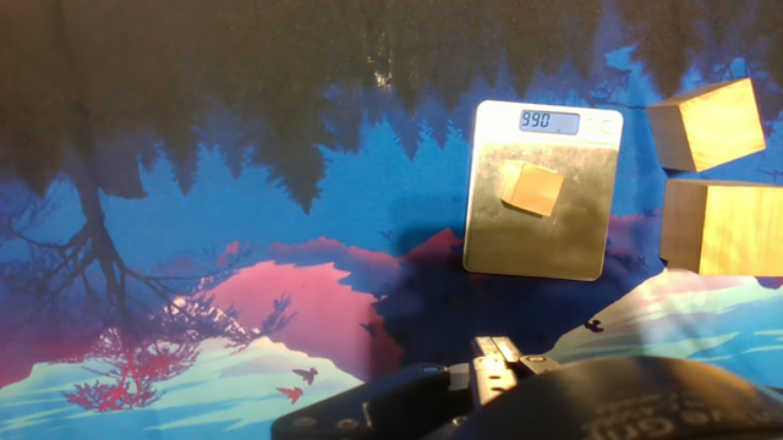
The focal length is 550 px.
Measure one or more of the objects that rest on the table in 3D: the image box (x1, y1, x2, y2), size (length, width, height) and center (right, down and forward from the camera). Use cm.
1. digital kitchen scale: [464, 101, 623, 280], [12.7, 10.5, 4.7], [11.1, -1.8, 39.4] cm

